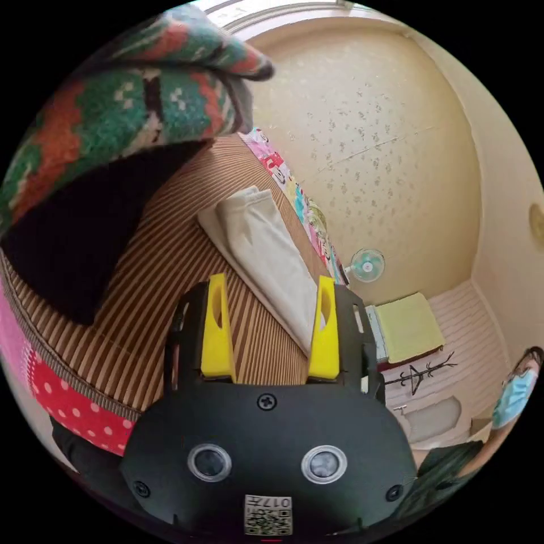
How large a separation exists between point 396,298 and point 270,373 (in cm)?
292.1

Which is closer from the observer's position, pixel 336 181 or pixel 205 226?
pixel 205 226

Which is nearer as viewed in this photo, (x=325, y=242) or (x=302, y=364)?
(x=302, y=364)

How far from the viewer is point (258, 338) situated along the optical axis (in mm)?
269

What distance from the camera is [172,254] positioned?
18.4 centimetres

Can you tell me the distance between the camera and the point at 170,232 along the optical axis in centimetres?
18.9

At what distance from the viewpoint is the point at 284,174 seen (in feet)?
3.400

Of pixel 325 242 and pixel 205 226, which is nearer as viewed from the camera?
pixel 205 226

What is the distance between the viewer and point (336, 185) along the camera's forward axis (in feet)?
4.429

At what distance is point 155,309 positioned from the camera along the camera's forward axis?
144 millimetres

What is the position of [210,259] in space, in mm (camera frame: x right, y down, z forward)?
(-103, -27, 240)

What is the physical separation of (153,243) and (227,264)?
129mm

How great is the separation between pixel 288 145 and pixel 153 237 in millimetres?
1552

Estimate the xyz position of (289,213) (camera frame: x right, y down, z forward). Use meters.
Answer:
(0.067, -0.300, 0.723)

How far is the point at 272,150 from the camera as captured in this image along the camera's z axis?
1.054 m

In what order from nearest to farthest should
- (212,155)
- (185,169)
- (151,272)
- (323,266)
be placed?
(151,272) → (185,169) → (212,155) → (323,266)

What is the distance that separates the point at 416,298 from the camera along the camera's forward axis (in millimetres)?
2063

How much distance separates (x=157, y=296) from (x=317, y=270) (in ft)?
2.448

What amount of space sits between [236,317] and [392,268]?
238.9 cm

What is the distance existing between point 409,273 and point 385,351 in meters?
1.212

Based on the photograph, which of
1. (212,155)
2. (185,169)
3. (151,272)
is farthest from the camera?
(212,155)

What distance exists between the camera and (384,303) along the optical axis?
2366mm

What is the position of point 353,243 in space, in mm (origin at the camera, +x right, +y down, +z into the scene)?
(945, -395, 1750)
